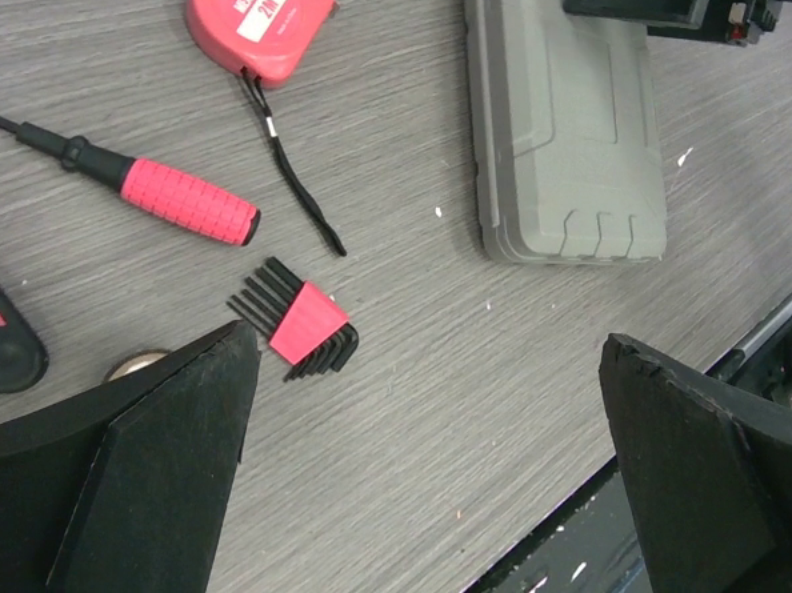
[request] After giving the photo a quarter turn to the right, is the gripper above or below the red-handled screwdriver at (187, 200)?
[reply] below
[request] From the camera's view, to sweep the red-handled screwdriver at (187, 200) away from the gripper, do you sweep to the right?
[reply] no
